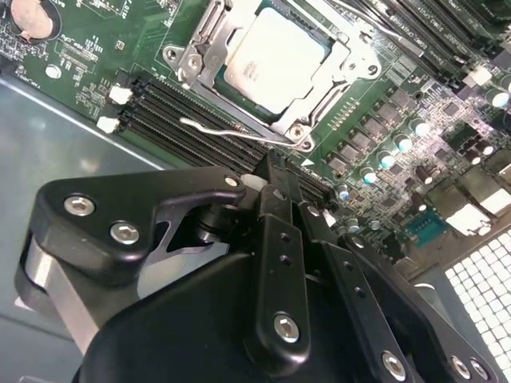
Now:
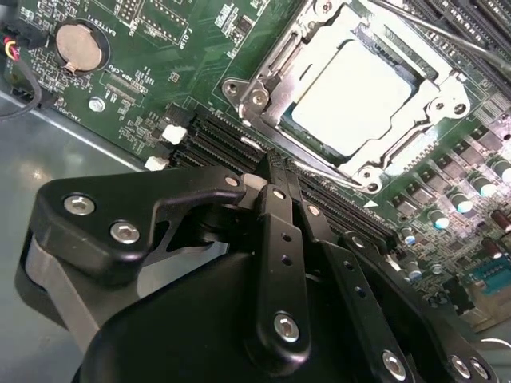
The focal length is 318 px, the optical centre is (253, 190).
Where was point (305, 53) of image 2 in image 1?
[228, 20]
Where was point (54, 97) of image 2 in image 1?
[14, 65]
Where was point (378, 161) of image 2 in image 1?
[306, 119]
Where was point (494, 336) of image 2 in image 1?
[422, 281]
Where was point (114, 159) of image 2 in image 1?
[74, 123]
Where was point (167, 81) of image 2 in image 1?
[114, 49]
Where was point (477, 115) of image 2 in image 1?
[389, 76]
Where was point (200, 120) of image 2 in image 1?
[142, 82]
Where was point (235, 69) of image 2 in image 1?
[173, 36]
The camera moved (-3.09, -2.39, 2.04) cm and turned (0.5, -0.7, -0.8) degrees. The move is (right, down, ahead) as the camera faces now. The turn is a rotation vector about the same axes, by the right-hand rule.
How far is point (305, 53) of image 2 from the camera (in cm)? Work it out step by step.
Same point in image 1: (228, 20)
Lens distortion: small
With the camera's turn undone = (228, 20) rotated by (-0.5, 0.7, 0.8) degrees = (234, 23)
Shift in x = 234 − 305 = -71 px
Pixels from centre = 234 − 253 = -19 px
Depth = (focal length × move right − pixels from centre × move ahead) / shift = (318 × (-3.09) − (-19) × 2.04) / (-71) = (-982.62 − (-38.76)) / (-71) = -943.86 / (-71) = 13.3 cm
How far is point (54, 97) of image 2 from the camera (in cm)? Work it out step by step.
Same point in image 1: (14, 65)
Lens distortion: small
With the camera's turn undone = (14, 65) rotated by (-0.5, 0.7, 0.8) degrees = (23, 66)
Shift in x = 23 − 54 = -31 px
Pixels from centre = 23 − 253 = -230 px
Depth = (focal length × move right − pixels from centre × move ahead) / shift = (318 × (-3.09) − (-230) × 2.04) / (-31) = (-982.62 − (-469.2)) / (-31) = -513.42 / (-31) = 16.6 cm
